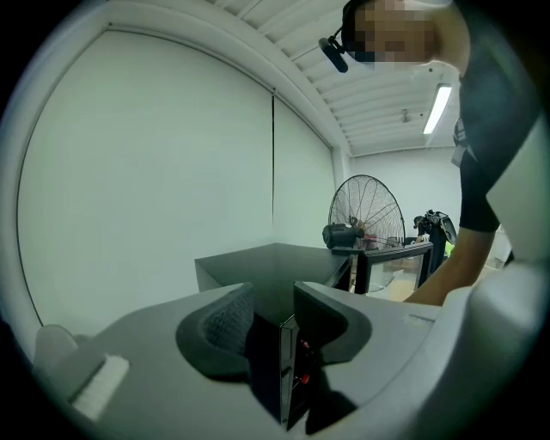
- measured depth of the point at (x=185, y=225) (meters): 0.60
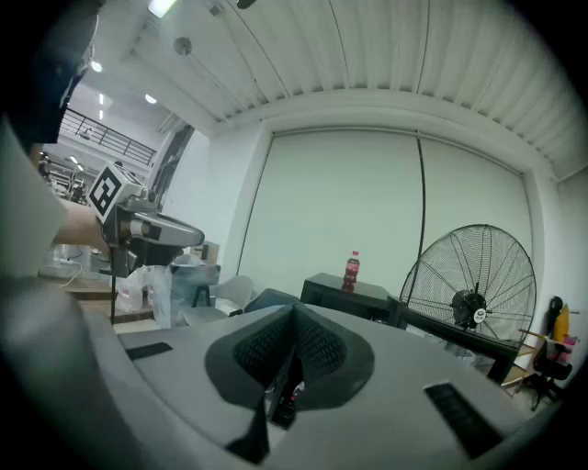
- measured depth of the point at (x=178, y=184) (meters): 2.06
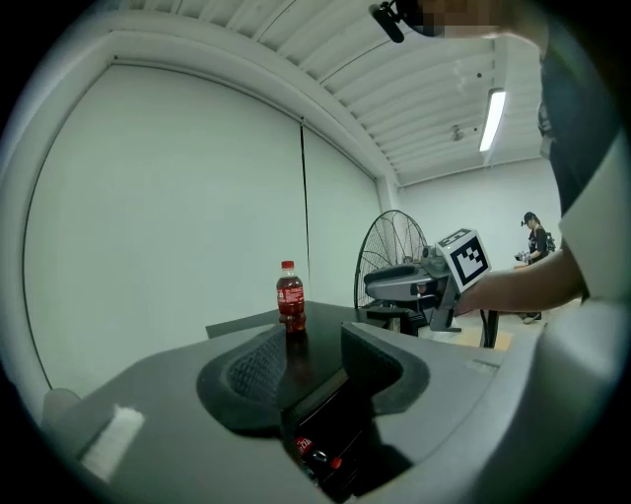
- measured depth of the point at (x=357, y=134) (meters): 1.53
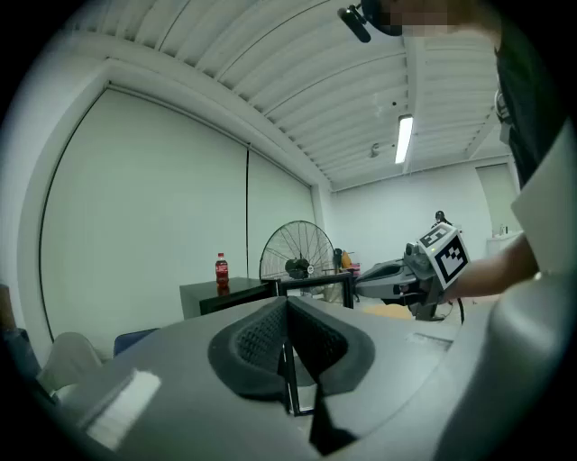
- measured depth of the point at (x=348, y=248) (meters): 3.31
